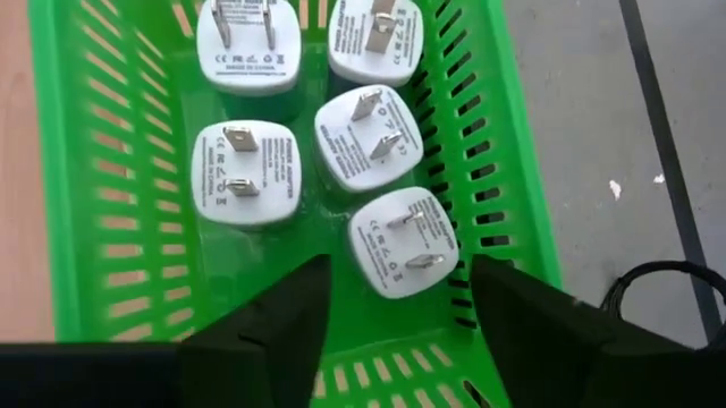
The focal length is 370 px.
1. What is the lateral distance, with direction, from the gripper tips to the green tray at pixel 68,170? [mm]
Left by 74 mm
